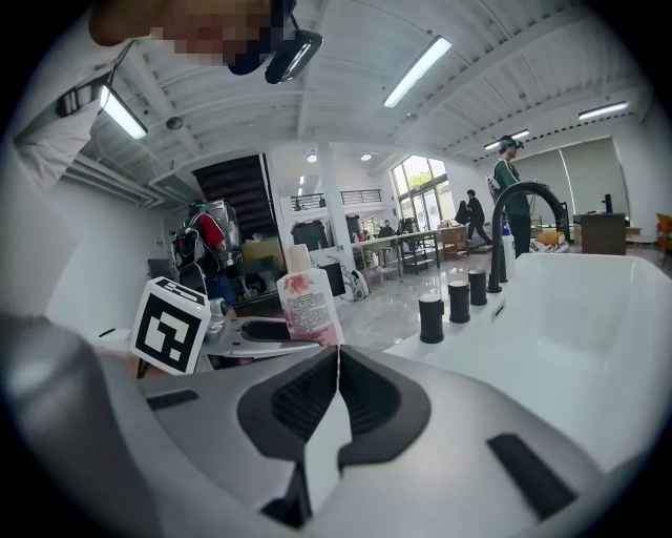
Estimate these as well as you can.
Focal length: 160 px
Please tell me the depth of point (252,163) as seen from the camera.
=> about 2.55 metres
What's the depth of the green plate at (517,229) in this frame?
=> not in the image
please estimate depth for the bottle at (308,306)
=> about 0.18 metres
